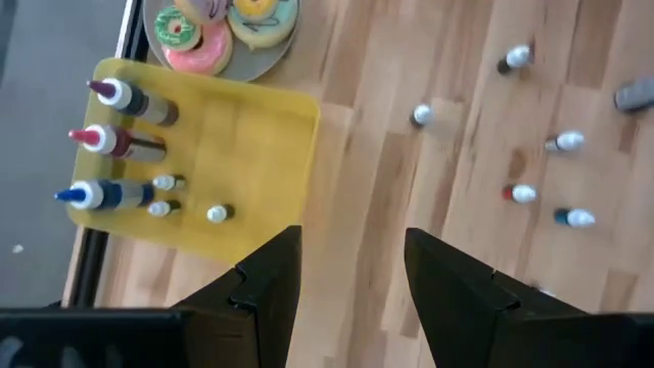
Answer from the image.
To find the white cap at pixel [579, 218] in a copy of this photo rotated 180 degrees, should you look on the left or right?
Left.
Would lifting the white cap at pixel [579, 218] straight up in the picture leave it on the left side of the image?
No.
